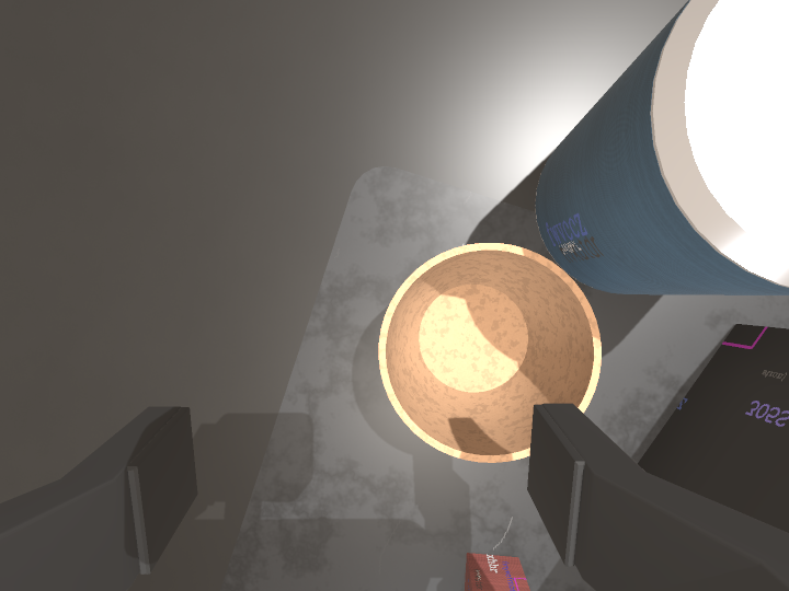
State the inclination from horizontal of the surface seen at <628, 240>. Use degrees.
90
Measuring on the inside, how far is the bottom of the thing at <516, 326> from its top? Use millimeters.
48
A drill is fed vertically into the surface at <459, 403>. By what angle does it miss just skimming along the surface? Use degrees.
20
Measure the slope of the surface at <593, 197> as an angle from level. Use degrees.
90
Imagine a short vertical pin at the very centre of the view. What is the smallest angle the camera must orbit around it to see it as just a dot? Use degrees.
4
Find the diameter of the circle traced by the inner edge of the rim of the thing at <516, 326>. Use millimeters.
65
